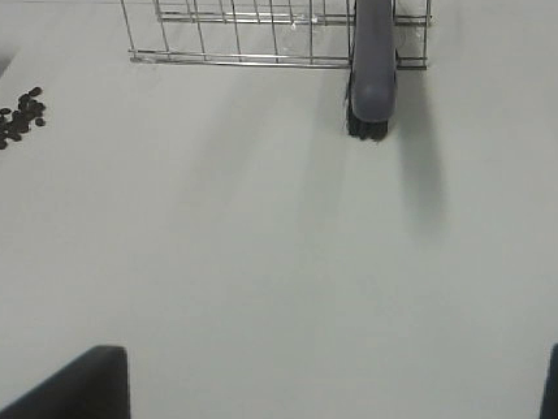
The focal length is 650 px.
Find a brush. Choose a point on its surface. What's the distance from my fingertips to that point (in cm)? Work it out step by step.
Where the fingertips would meet: at (337, 390), depth ~ 12.0 cm
Brush: at (372, 34), depth ~ 49.6 cm
Ahead = object depth - fingertip depth = 49.6 - 12.0 = 37.6 cm
Right of the fingertips ~ 2.8 cm
Down from the fingertips ~ -17.3 cm
Total distance = sqrt(ahead**2 + right**2 + down**2) = sqrt(37.6**2 + 2.8**2 + (-17.3)**2) = 41.5 cm
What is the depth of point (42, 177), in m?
0.54
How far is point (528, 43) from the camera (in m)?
0.66
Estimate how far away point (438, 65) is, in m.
0.64
